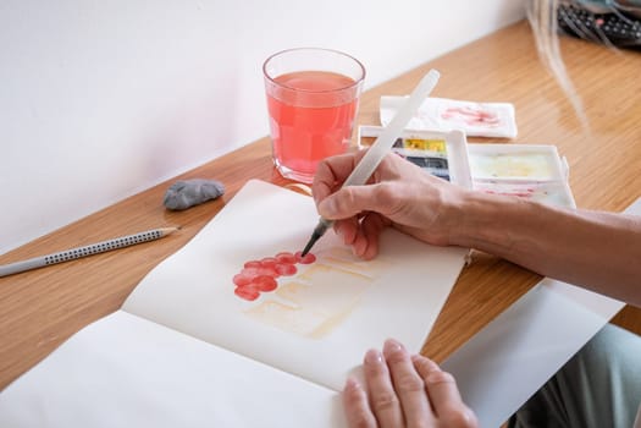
Of the white paper sheet at column 302, row 301 and the watercolor paint set at column 485, row 163, the lower depth value goes to the white paper sheet.
From the image, the width of the glass of pink drink is estimated at 0.07 m.
Seen from the camera, the gray kneaded eraser at column 192, row 193 lies at a depth of 0.82 m.
By real-world size, the winner out of the white paper sheet at column 302, row 301 and the gray kneaded eraser at column 192, row 193 is the white paper sheet.
